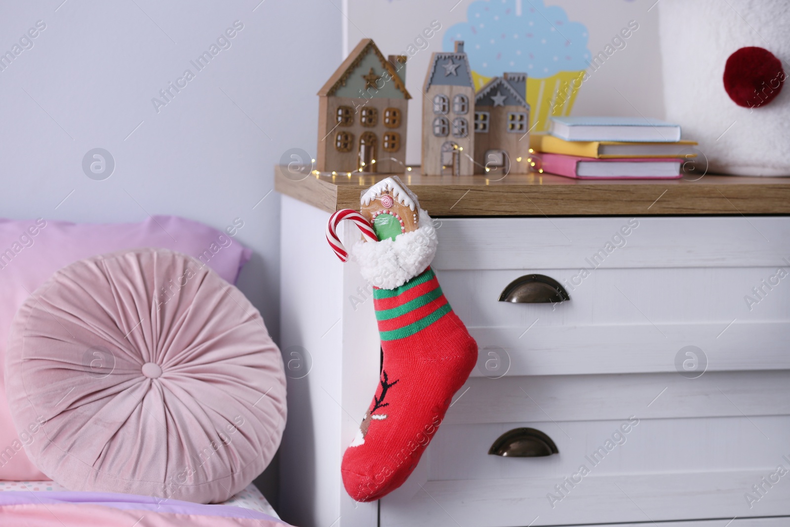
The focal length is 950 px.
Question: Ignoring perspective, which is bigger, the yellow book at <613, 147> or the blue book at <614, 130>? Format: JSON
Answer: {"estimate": "yellow book"}

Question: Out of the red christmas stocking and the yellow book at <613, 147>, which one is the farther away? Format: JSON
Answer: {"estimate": "yellow book"}

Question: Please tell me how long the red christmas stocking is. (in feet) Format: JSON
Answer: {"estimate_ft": 1}

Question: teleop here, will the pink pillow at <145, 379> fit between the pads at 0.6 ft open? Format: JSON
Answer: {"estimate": false}

